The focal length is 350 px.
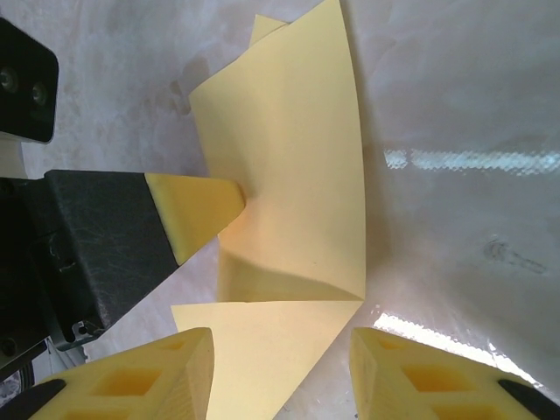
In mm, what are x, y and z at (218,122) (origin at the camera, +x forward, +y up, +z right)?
(169, 45, -31)

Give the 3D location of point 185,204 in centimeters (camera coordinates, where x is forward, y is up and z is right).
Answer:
(12.1, 0.3, -3.3)

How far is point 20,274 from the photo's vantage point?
0.108m

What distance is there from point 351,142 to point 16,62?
12.2 cm

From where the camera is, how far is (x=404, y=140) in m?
0.105

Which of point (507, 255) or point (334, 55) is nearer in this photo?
point (507, 255)

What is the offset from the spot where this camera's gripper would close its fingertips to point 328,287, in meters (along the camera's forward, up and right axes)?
(0.040, 0.007, 0.018)

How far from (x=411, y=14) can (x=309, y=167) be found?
0.194 ft

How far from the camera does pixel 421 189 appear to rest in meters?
0.104

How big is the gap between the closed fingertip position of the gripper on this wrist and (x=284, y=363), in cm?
7.3

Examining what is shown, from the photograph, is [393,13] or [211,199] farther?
[211,199]

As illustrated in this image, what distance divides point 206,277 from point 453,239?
138 millimetres

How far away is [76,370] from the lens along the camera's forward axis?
68 millimetres

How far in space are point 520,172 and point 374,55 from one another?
0.055m

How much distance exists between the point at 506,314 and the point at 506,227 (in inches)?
0.95

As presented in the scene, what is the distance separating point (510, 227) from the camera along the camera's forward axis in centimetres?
8.9

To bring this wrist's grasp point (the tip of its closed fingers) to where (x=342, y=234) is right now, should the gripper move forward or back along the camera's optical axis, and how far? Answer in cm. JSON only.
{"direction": "forward", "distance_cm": 3.3}

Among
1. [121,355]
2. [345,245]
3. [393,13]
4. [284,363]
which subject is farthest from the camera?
[284,363]

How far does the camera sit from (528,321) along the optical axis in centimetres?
8.9

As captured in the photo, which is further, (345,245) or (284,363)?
(284,363)

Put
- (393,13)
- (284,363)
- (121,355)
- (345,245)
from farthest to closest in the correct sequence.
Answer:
(284,363)
(345,245)
(393,13)
(121,355)

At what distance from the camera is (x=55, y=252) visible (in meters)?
0.110

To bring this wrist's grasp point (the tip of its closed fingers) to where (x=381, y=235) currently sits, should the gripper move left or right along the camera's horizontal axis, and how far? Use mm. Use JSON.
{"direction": "right", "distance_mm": 33}

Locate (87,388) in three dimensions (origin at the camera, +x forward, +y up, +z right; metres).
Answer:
(0.062, -0.032, -0.035)

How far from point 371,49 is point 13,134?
0.426 ft

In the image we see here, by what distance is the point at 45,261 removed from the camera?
11.3cm

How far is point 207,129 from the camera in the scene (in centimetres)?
17.6
